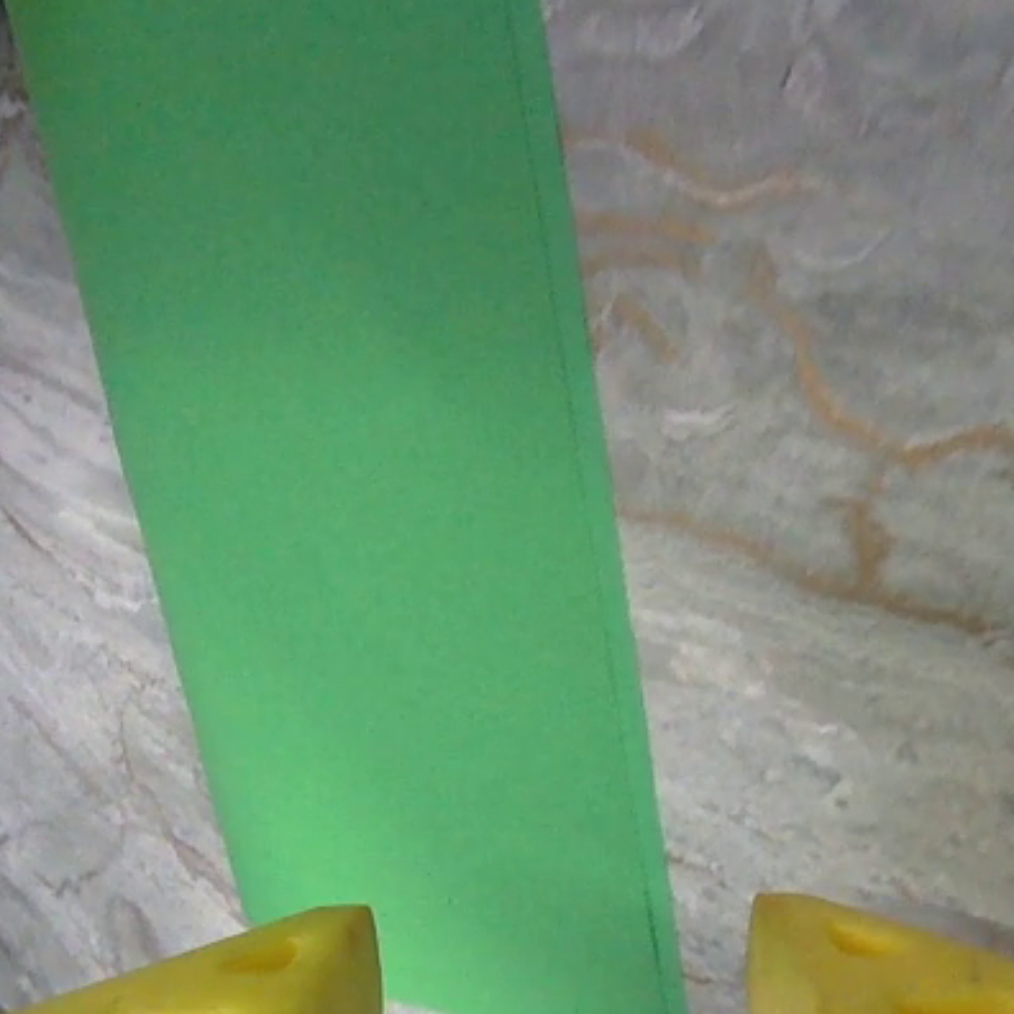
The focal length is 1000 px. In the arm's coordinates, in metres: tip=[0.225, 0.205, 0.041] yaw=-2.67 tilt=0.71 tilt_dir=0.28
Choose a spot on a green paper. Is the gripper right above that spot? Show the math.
Green paper: at (308, 177)
Going straight down, the gripper lands at: (726, 816)
Gap right in the image ~ -0.059 m
Gap up in the image ~ 0.071 m
Image right, in the arm's axes = (cos(yaw), sin(yaw)) = (cos(-2.67), sin(-2.67)) = (-0.891, -0.454)
Image up, in the arm's axes = (-sin(yaw), cos(yaw)) = (0.454, -0.891)
Move = gap right * image right + gap up * image up = -0.059 * (-0.891, -0.454) + 0.071 * (0.454, -0.891) = (0.085, -0.036) m
New position = tip + move = (0.225, 0.205) + (0.085, -0.036) = (0.310, 0.169) m
Distance to move = sqrt(0.085**2 + (-0.036)**2) = 0.092 m
Lined up (within 0.02 m)? 0.092 >= 0.02, so no
